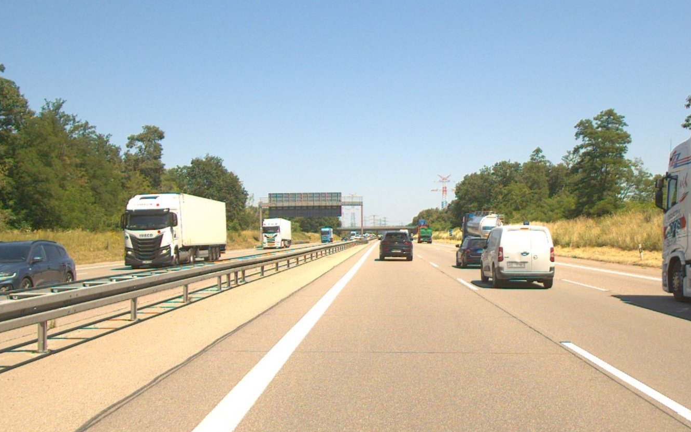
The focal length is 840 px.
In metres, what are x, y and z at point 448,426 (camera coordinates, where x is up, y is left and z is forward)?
(-1.63, -0.83, 6.73)

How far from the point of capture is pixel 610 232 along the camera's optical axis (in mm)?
59909

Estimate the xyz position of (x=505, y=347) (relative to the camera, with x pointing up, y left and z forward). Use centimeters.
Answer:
(-173, -220, 1143)

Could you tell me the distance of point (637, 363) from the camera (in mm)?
9962

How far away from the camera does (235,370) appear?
31.1ft

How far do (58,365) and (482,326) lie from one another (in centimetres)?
692

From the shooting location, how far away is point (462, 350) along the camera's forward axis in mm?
11096

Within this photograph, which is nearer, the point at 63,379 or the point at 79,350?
the point at 63,379

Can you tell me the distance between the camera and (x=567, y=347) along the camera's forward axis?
11.5 m

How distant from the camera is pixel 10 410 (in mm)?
7456

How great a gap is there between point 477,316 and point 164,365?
24.4 ft

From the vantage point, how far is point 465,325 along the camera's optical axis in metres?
14.2

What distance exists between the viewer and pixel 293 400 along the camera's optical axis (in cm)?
789

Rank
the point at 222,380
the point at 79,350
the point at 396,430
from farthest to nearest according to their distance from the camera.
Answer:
1. the point at 79,350
2. the point at 222,380
3. the point at 396,430

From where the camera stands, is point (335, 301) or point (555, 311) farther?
point (335, 301)

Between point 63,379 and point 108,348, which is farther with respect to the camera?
point 108,348

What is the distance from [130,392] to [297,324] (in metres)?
6.11

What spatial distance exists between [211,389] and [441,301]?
11.5 m

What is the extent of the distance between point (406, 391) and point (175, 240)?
3990cm

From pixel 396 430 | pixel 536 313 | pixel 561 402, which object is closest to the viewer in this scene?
pixel 396 430

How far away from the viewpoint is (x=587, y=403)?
7533mm

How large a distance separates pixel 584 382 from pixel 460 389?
1389mm

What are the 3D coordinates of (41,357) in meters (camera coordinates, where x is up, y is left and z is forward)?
(-1.68, 3.78, 10.70)
